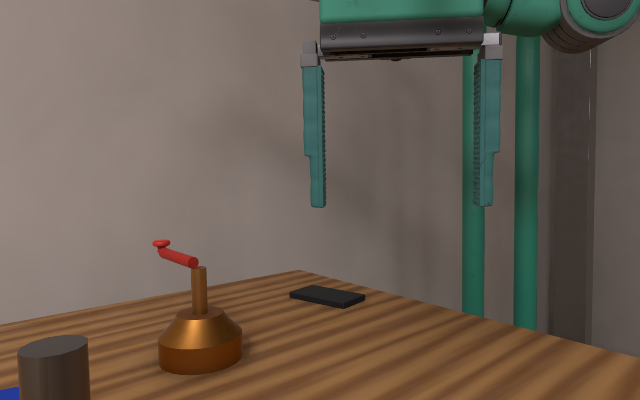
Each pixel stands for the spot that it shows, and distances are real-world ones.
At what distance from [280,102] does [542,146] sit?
1.587m

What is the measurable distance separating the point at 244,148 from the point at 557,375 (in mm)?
936

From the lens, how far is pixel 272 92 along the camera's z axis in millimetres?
1319

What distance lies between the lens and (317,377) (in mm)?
551

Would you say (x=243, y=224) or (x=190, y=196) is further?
(x=243, y=224)

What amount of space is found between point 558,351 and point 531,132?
2.498ft

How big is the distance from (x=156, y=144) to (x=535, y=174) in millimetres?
975

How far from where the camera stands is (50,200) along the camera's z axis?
3.221 ft

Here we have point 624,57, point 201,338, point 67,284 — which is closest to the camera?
point 201,338

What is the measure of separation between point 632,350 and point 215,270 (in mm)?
2255

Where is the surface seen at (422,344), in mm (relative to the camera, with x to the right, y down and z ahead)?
(142, 201, 648)

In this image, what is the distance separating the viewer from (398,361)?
1.945 feet

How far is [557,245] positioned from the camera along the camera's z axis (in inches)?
92.58

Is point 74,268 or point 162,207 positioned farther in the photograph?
point 162,207

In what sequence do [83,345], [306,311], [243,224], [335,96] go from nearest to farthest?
[83,345] < [306,311] < [243,224] < [335,96]

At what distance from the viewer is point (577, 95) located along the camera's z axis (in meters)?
2.240

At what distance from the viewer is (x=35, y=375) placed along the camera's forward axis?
141 millimetres

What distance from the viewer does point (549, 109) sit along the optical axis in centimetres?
237.2

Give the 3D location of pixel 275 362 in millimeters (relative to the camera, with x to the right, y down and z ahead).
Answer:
(-57, 208, 596)

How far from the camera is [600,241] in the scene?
2453mm

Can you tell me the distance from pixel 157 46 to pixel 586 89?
1986 millimetres

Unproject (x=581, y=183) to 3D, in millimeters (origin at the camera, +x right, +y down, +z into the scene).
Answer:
(1260, -80, 2248)
